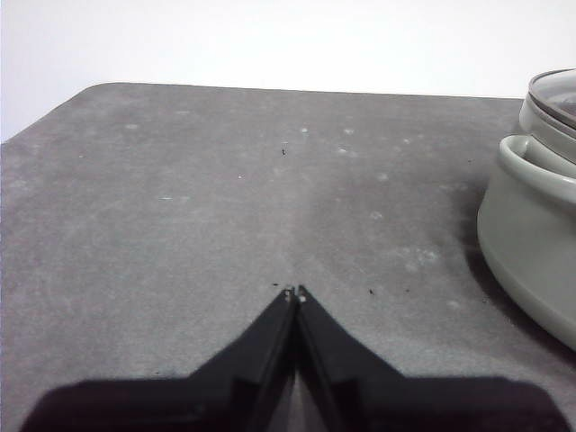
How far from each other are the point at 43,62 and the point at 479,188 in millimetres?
699

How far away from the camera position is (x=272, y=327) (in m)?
0.10

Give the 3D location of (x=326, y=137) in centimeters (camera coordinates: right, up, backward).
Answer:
(4.2, 10.8, -55.2)

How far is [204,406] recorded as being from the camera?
5.3 cm

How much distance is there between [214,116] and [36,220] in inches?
11.98

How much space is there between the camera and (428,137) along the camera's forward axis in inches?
22.50

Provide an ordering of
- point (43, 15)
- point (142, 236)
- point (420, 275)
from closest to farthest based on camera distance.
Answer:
1. point (420, 275)
2. point (142, 236)
3. point (43, 15)

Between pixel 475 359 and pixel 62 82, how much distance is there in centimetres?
74.6

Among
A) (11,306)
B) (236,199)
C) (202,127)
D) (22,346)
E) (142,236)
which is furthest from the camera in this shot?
(202,127)

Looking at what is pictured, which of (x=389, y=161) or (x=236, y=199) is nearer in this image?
(x=236, y=199)

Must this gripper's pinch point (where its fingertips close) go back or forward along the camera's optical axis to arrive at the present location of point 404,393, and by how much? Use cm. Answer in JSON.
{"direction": "back", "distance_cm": 7.8}

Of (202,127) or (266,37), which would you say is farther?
(266,37)

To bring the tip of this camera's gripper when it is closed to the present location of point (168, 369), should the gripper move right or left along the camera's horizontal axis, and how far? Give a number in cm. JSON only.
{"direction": "left", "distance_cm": 7.3}

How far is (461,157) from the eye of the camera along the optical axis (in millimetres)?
518

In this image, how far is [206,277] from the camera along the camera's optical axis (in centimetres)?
30.6

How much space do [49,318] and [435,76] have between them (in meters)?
0.71

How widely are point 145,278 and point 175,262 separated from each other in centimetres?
2.7

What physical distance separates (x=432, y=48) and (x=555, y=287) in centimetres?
58.7

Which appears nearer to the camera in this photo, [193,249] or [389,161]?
[193,249]

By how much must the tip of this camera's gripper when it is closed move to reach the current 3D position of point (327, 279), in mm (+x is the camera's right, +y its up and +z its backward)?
(25, -21, -179)

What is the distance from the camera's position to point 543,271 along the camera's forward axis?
0.807ft

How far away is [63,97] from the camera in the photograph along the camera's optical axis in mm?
713

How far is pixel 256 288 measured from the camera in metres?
0.30

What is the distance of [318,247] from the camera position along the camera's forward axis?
34.5 cm

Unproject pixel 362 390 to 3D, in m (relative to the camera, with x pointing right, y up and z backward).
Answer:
(0.009, -0.023, -0.055)

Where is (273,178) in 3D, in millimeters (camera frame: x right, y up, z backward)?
(-24, 42, -445)

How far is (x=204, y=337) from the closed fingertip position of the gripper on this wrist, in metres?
0.15
